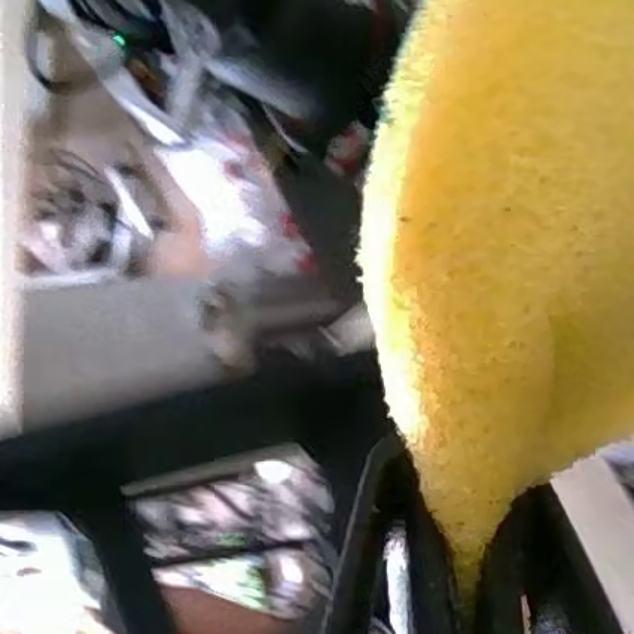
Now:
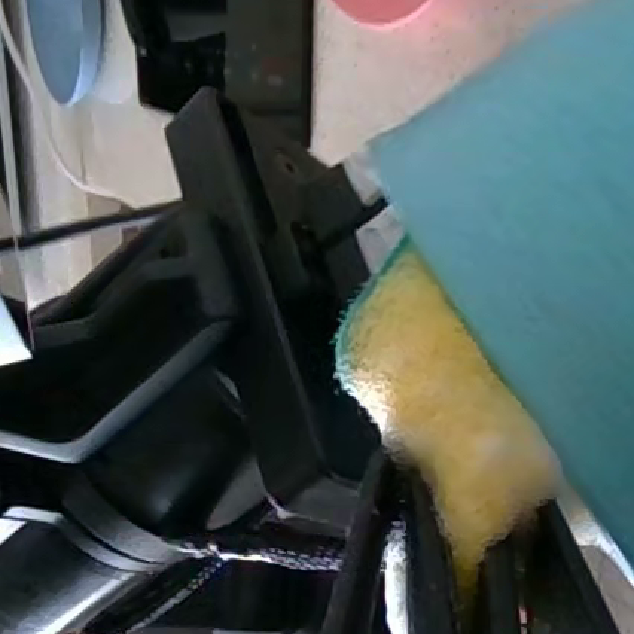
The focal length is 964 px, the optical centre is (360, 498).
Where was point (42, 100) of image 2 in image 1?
out of view
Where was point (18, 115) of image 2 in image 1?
out of view
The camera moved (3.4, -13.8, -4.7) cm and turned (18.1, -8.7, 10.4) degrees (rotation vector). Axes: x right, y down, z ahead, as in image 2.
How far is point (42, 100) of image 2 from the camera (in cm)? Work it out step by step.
Same point in image 1: out of view, so can't triangulate
Depth by eye ~ 111.5 cm
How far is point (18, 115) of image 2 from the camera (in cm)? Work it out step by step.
Same point in image 1: out of view, so can't triangulate
Depth by eye ~ 121.3 cm
